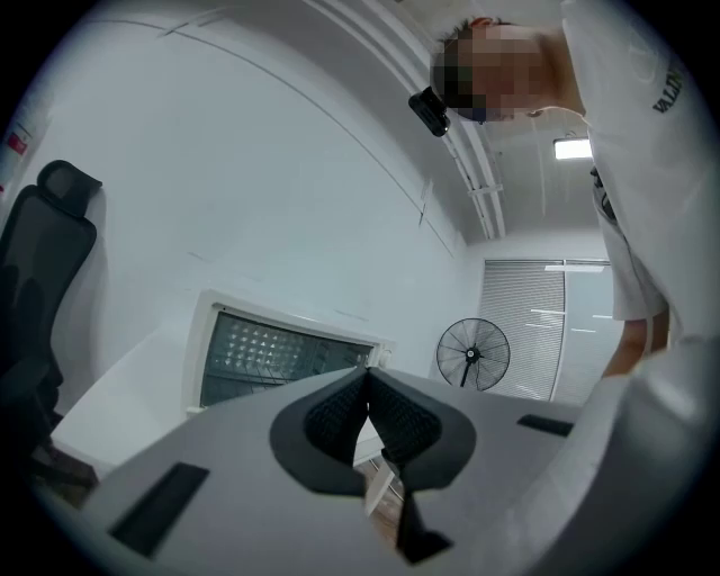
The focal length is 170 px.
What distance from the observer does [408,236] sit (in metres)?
1.345

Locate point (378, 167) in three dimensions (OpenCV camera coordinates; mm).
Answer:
(119, -885, 1094)

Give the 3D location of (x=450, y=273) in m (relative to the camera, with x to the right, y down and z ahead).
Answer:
(1.061, -0.160, 1.907)

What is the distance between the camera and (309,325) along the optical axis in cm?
26.6

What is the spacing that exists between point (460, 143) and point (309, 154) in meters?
1.339

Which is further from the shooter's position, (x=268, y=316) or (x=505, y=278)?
(x=505, y=278)

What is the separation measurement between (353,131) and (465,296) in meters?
2.242

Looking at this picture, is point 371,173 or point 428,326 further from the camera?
point 428,326

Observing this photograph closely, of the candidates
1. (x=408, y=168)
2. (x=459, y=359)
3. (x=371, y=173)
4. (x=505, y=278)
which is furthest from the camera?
(x=505, y=278)

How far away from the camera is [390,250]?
3.949ft

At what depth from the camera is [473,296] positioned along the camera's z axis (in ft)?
6.744

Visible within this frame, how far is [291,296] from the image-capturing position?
0.769 m

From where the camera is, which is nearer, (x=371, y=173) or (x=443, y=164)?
(x=371, y=173)

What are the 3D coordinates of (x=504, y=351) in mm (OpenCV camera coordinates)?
(1415, 642, 1340)

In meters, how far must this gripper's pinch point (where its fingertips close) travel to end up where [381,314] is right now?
1.071

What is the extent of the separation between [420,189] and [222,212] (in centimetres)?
159.3

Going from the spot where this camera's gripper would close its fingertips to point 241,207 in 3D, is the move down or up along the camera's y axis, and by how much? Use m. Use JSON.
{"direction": "up", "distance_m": 0.391}

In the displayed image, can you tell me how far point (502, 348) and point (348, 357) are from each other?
1.783 meters

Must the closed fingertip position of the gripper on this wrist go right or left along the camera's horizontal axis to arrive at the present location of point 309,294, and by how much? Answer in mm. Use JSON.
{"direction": "left", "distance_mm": 270}

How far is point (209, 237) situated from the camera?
1.721 feet

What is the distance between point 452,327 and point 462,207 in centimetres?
186.8

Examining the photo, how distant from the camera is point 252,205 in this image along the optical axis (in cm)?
62.1

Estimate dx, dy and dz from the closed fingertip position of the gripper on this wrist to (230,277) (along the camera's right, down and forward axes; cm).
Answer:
(-54.6, -9.4, 48.0)

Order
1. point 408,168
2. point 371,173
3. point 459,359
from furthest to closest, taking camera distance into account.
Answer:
point 459,359
point 408,168
point 371,173

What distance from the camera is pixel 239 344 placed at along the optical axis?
1.217ft

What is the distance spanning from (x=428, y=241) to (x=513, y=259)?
144.2 cm

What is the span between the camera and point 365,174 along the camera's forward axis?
3.336 ft
